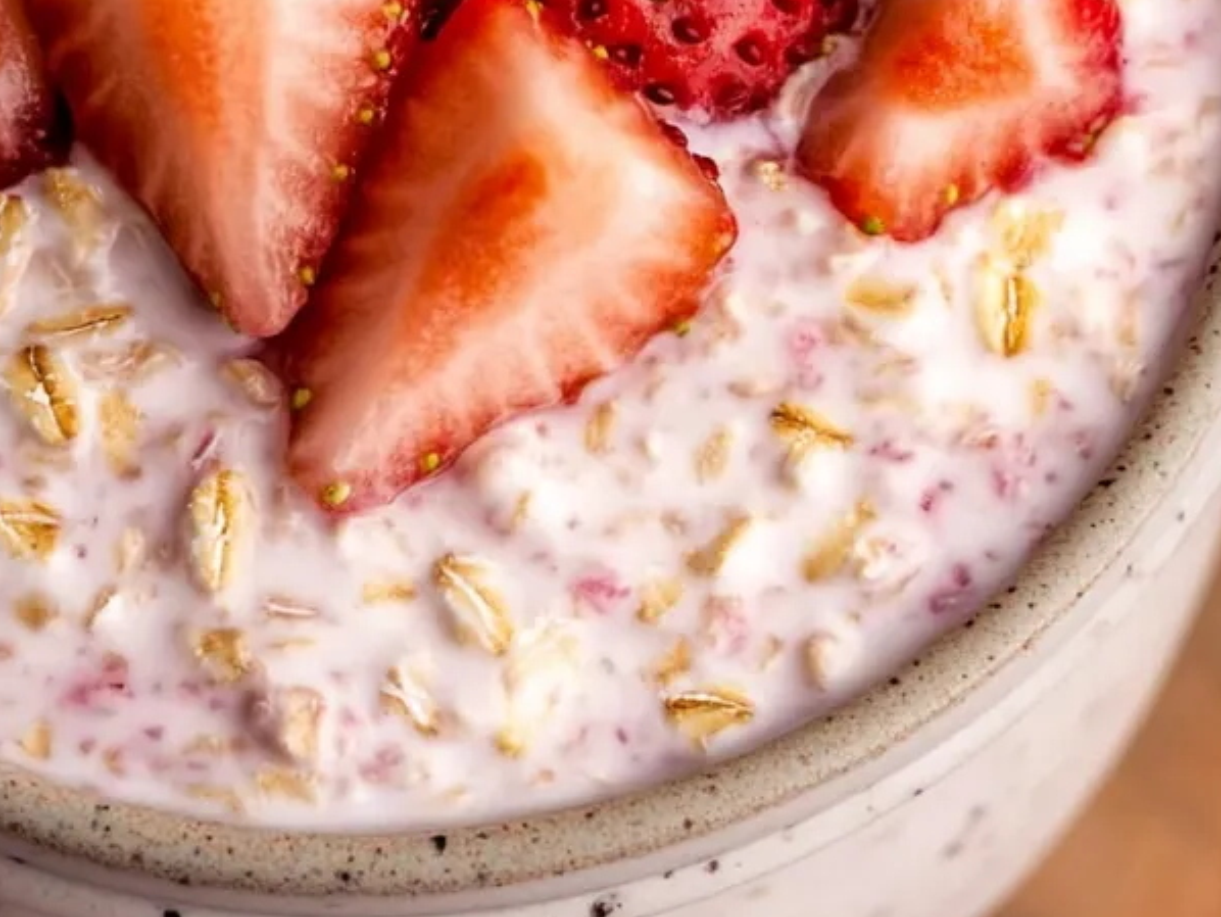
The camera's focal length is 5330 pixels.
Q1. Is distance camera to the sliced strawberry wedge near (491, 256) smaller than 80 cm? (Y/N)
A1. Y

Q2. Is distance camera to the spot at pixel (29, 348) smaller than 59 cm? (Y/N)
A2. Y

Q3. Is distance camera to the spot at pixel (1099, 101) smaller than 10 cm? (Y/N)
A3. N

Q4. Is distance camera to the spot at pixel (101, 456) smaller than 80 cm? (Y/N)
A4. Y

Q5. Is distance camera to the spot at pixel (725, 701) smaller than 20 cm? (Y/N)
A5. N

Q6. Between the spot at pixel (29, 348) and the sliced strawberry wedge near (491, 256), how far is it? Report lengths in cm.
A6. Approx. 2.9 cm

